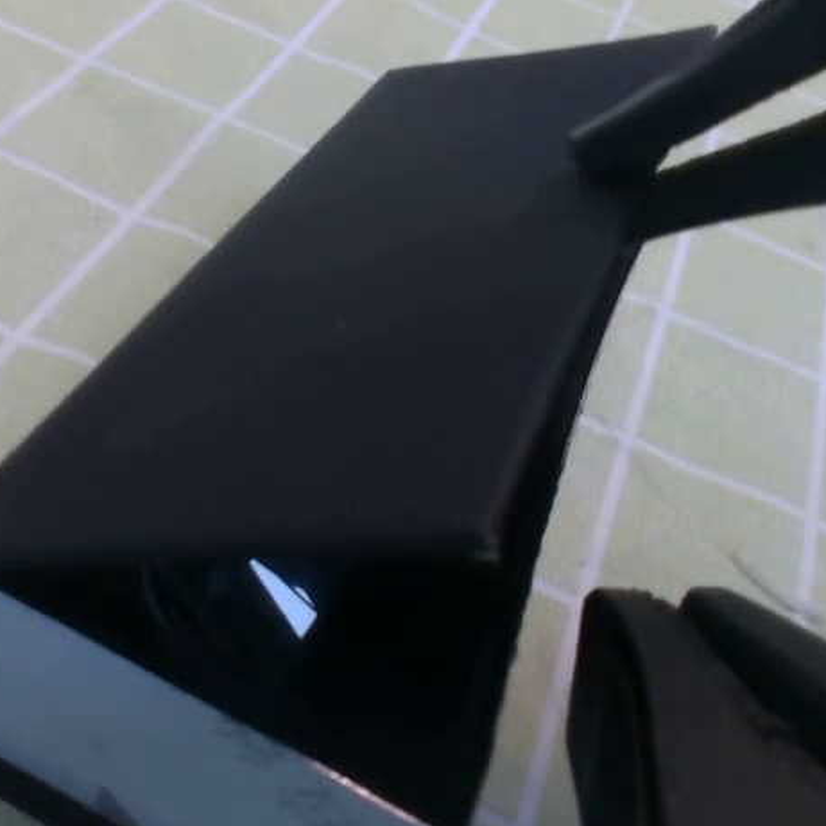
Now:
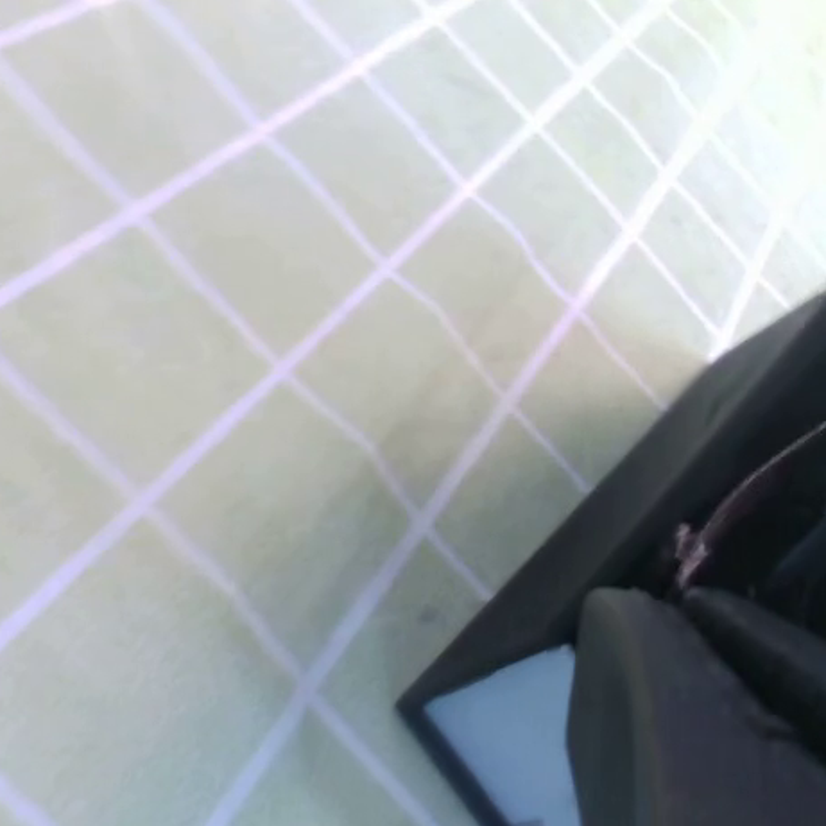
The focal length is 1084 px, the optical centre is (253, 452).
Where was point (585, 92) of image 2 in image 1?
[289, 59]
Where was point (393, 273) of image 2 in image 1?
[22, 341]
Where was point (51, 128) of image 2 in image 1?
out of view
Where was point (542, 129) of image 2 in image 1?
[230, 119]
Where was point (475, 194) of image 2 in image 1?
[138, 218]
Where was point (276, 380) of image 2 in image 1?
out of view
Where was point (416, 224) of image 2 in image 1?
[55, 279]
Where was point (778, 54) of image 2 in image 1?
out of view
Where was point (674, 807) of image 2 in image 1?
on the gripper
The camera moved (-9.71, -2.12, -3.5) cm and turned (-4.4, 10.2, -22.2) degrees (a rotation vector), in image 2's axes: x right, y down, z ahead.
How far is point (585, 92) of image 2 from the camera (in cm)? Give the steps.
Same point in image 1: (289, 59)
Lens distortion: small
Corrected for the turn = (289, 59) rotated by (4.4, -10.2, 22.2) degrees = (265, -28)
Shift in x = 265 - 585 = -320 px
Pixels from centre = 265 - 253 = 12 px
Depth = (focal length * move right - pixels from centre * move ahead) / shift = (1084 * (-9.71) - 12 * (-3.5)) / (-320) = (-10525.64 - (-42)) / (-320) = -10483.64 / (-320) = 32.8 cm
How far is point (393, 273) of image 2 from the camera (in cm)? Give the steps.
Same point in image 1: (22, 341)
Lens distortion: small
Corrected for the turn = (22, 341) rotated by (4.4, -10.2, 22.2) degrees = (-109, 127)
Shift in x = -109 - 393 = -502 px
Pixels from centre = -109 - 253 = -362 px
Depth = (focal length * move right - pixels from centre * move ahead) / shift = (1084 * (-9.71) - (-362) * (-3.5)) / (-502) = (-10525.64 - 1267) / (-502) = -11792.64 / (-502) = 23.5 cm
